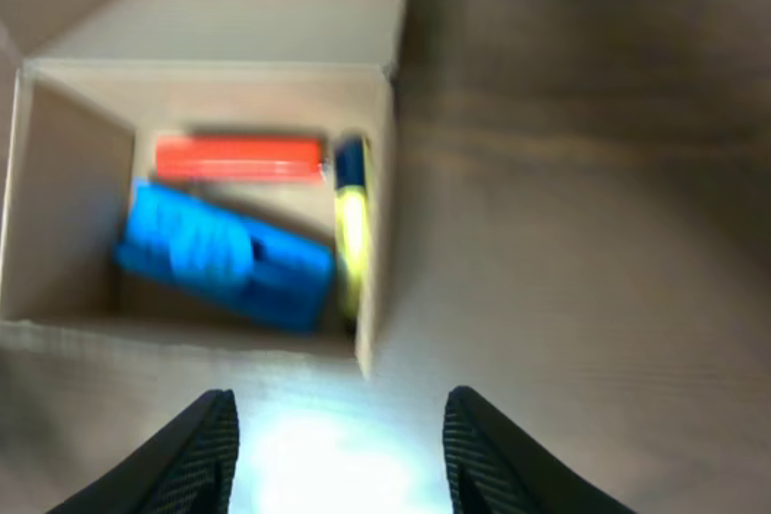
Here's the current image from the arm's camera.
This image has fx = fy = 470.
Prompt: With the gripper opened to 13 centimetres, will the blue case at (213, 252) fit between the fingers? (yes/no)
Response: Yes.

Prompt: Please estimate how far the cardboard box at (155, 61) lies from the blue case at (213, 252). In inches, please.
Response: 4.5 inches.

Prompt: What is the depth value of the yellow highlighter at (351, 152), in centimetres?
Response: 29.0 centimetres.

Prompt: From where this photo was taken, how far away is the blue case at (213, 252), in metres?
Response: 0.292 metres.

